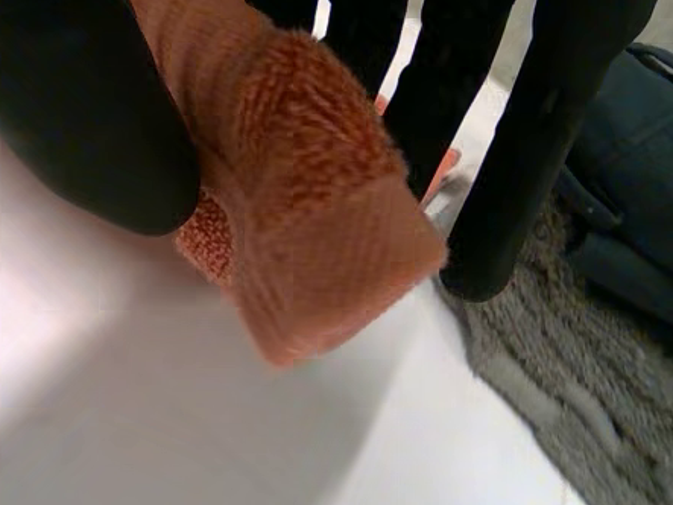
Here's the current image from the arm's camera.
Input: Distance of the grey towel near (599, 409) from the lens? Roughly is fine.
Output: That's 0.25 metres.
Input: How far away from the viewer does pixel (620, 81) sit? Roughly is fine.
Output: Estimated at 0.21 metres.
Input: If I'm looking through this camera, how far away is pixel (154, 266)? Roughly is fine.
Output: 0.20 metres or so.
